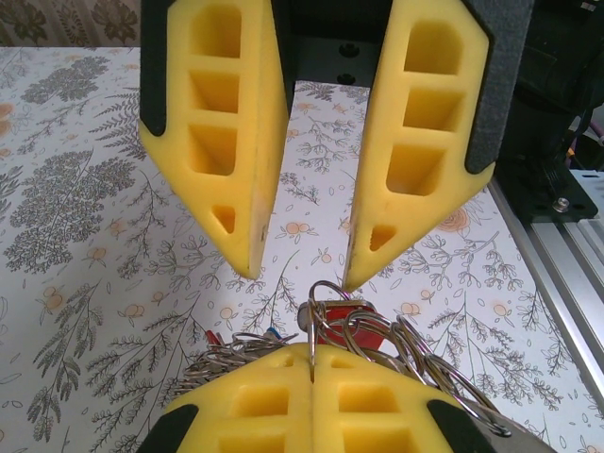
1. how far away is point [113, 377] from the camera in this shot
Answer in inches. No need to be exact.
Looks like 9 inches.
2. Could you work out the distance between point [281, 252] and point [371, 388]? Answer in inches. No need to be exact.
Somewhere around 9 inches.
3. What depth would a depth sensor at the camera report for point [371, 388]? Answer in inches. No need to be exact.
Looks like 3 inches.
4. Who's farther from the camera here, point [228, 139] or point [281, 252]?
Point [281, 252] is farther.
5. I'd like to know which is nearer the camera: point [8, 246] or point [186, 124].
Pretty sure it's point [186, 124].
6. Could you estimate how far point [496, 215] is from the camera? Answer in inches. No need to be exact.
Around 13 inches.
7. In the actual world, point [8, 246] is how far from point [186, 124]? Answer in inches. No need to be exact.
I get 13 inches.
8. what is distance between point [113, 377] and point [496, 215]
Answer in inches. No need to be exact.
Somewhere around 13 inches.
